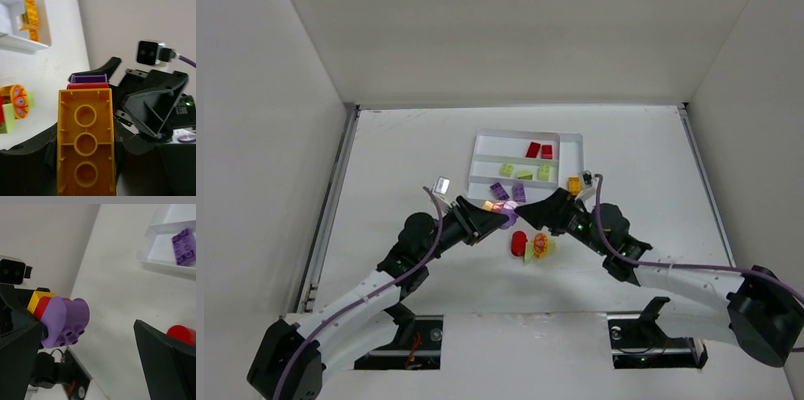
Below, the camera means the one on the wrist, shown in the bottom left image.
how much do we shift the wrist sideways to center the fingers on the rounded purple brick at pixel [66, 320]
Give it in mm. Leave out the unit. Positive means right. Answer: -21
